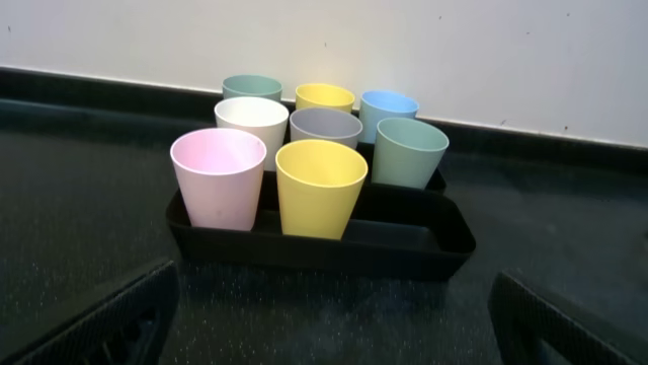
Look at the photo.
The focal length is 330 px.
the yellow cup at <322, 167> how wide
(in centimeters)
Approximately 6.4 centimeters.
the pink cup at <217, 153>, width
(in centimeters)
Approximately 6.4 centimeters.
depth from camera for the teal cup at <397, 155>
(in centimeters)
Approximately 32.9 centimeters.
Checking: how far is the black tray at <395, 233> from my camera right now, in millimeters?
Approximately 338 millimeters.
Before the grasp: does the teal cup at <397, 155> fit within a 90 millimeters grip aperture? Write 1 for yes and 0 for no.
1
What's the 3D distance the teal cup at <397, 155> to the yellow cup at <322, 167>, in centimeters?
Approximately 8.0 centimeters.
